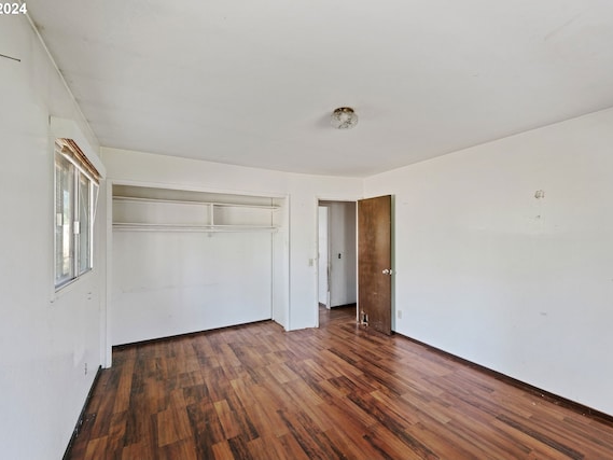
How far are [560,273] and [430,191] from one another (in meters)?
1.64

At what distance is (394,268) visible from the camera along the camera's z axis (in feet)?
13.7

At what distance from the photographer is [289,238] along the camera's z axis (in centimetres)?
442

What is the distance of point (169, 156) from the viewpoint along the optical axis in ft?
11.9

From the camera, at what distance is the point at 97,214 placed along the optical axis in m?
3.06

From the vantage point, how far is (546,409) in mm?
2268

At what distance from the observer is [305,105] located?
214cm

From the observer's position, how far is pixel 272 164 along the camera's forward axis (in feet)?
12.9

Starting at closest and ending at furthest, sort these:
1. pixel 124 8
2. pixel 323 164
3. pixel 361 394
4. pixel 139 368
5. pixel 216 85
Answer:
1. pixel 124 8
2. pixel 216 85
3. pixel 361 394
4. pixel 139 368
5. pixel 323 164

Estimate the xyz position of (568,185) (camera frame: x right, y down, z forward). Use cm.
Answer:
(226, -38, 233)

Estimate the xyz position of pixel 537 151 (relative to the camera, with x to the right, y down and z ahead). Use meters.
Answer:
(2.14, -0.73, 2.53)

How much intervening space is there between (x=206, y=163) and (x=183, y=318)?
2.21 metres

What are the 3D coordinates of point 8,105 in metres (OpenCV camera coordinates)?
(-1.14, -0.48, 1.16)

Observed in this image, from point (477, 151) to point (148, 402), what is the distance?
4.07 m

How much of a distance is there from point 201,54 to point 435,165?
295cm

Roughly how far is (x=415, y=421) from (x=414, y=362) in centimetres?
109

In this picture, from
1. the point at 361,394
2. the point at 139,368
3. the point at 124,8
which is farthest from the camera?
the point at 139,368

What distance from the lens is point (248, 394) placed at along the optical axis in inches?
104

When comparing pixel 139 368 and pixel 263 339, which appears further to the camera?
pixel 263 339

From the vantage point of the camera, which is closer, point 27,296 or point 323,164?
point 27,296

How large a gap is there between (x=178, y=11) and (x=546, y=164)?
301cm

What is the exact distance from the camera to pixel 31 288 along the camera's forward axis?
1.37m

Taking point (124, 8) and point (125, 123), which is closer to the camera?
point (124, 8)
